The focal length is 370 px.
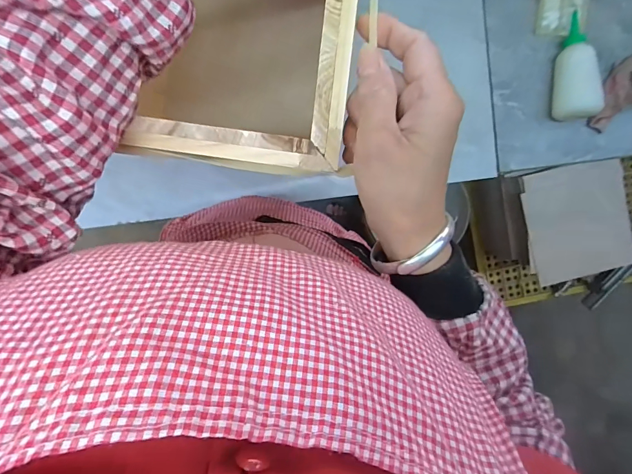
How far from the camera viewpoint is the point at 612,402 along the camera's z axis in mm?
1146

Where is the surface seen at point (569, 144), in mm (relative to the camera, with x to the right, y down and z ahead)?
(410, -150, 571)

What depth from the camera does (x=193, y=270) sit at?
171 millimetres

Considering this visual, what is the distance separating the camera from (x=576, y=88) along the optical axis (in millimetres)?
529

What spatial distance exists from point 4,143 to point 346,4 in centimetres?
19.4

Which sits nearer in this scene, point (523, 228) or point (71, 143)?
point (71, 143)

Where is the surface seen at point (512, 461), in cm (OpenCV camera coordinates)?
(8.8, 10.0, 16.0)

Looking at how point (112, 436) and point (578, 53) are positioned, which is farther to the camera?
point (578, 53)

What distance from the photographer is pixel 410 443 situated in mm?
139

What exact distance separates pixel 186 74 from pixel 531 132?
1.659ft

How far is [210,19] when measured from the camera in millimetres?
422

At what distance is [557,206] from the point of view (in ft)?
2.347

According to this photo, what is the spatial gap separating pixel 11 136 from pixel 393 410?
0.215 meters

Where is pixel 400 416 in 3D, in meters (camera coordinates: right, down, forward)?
(0.034, 0.072, 0.145)

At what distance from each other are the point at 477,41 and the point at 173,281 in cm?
61.2

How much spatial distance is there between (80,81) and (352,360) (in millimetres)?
192

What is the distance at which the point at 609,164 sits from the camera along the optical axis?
67.5 cm

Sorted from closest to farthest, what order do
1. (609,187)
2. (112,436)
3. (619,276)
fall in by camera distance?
1. (112,436)
2. (609,187)
3. (619,276)

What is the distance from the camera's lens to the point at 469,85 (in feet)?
1.890

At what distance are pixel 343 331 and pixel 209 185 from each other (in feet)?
1.648

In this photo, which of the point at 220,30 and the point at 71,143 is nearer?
the point at 71,143

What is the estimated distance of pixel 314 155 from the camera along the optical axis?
230mm

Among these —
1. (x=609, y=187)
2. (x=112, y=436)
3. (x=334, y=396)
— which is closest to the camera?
(x=112, y=436)
